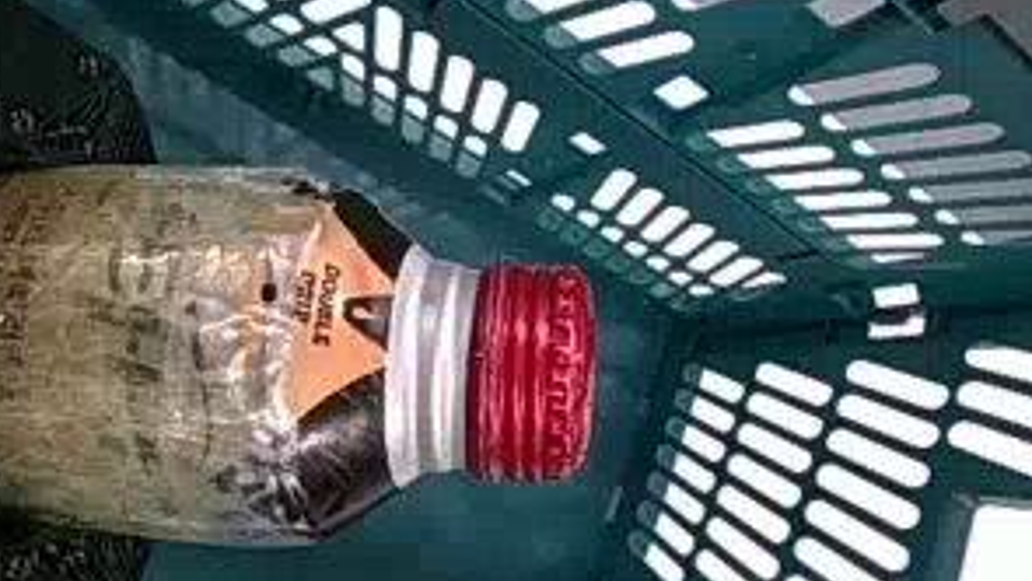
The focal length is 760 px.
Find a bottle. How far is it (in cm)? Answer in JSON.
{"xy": [159, 355], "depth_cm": 12.2}
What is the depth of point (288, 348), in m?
0.120
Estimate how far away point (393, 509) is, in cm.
32.0
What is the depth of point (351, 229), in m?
0.129
